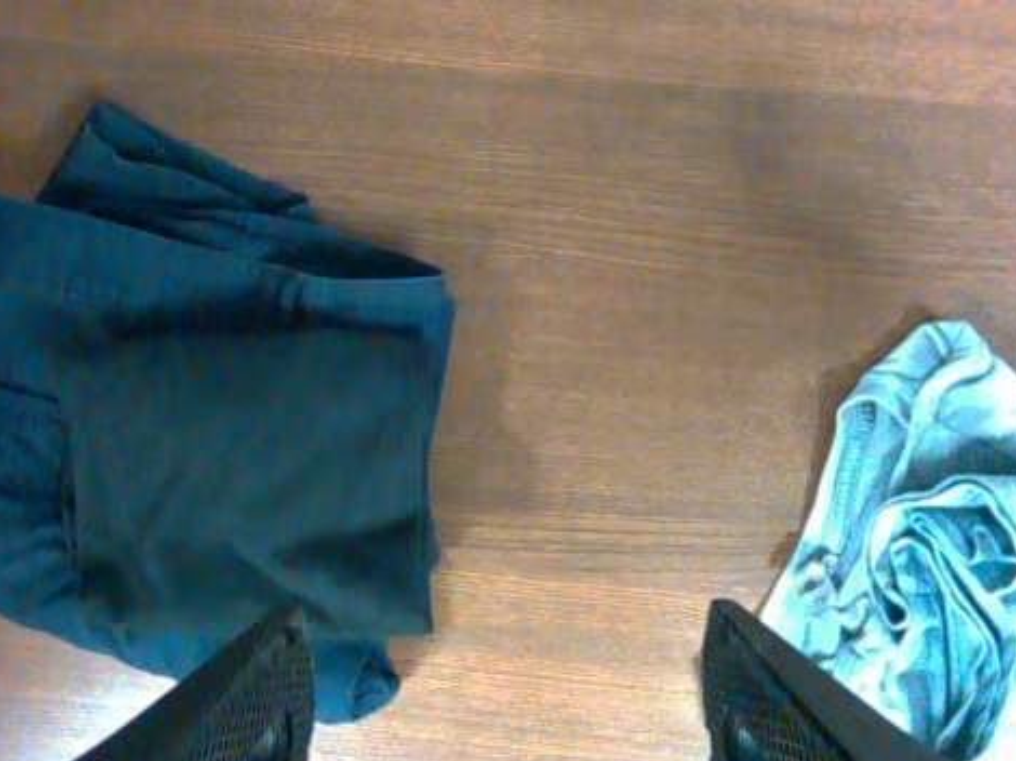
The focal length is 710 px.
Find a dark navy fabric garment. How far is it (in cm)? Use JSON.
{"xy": [152, 483], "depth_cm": 31.6}
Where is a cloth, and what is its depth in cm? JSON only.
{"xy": [969, 597], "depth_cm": 37.0}
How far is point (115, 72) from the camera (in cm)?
39.8
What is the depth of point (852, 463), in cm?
37.6
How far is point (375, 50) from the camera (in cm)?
39.4
